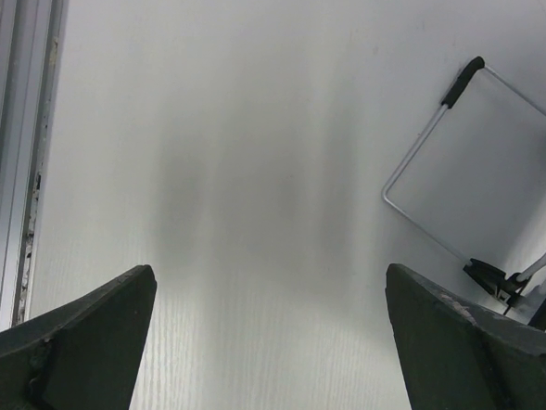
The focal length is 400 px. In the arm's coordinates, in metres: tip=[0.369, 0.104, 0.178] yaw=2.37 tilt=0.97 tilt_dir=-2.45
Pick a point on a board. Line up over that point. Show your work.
Board: pixel (269, 282)
Spot straight below the gripper: (240, 263)
Offset right in the image: about 0.023 m
Offset up in the image: about -0.015 m
Image right, in the arm's axes = (cos(yaw), sin(yaw)) = (cos(2.37), sin(2.37)) = (-0.717, 0.697)
Image up, in the arm's axes = (-sin(yaw), cos(yaw)) = (-0.697, -0.717)
Move = offset right * image right + offset up * image up = 0.023 * (-0.717, 0.697) + (-0.015) * (-0.697, -0.717) = (-0.006, 0.027) m
Goal = tip + move = (0.369, 0.104) + (-0.006, 0.027) = (0.363, 0.131) m
Distance to move = sqrt((-0.006)^2 + 0.027^2) = 0.028 m
Lined up before moving (within 0.02 m)? 0.028 >= 0.02, so no
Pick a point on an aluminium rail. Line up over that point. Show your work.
Aluminium rail: pixel (16, 166)
Spot straight below the gripper: (240, 263)
Offset right in the image: about -0.167 m
Offset up in the image: about 0.073 m
Image right, in the arm's axes = (cos(yaw), sin(yaw)) = (cos(2.37), sin(2.37)) = (-0.717, 0.697)
Image up, in the arm's axes = (-sin(yaw), cos(yaw)) = (-0.697, -0.717)
Move = offset right * image right + offset up * image up = -0.167 * (-0.717, 0.697) + 0.073 * (-0.697, -0.717) = (0.069, -0.169) m
Goal = tip + move = (0.369, 0.104) + (0.069, -0.169) = (0.438, -0.065) m
Distance to move = sqrt(0.069^2 + (-0.169)^2) = 0.183 m
Lined up before moving (within 0.02 m)? 0.183 >= 0.02, so no
